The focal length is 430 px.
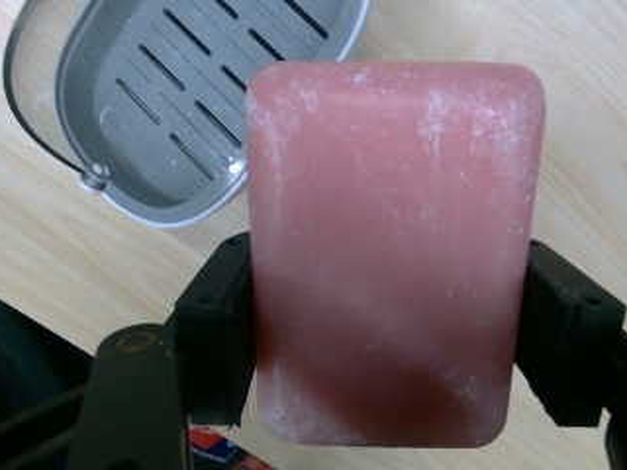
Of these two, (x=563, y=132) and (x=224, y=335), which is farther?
(x=563, y=132)

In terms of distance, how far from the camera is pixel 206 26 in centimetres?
16.0

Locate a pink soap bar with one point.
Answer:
[396,251]

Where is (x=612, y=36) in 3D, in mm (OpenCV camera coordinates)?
(130, -87, 175)

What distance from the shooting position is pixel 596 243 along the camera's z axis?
0.205 m

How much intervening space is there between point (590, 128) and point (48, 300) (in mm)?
291

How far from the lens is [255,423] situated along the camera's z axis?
25.9 centimetres

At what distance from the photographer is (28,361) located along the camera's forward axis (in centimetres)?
28.9

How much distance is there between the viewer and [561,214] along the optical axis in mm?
202

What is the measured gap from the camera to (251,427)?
26.1cm

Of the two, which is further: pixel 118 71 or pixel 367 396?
pixel 118 71

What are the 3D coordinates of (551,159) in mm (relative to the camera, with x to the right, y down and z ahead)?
(113, -36, 194)

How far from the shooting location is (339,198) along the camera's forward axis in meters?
0.070

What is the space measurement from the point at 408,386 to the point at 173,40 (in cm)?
15.1

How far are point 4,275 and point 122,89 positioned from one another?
137 millimetres

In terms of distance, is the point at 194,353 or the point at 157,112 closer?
the point at 194,353

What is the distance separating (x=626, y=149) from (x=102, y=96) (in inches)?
9.10

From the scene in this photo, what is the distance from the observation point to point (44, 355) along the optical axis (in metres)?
0.285
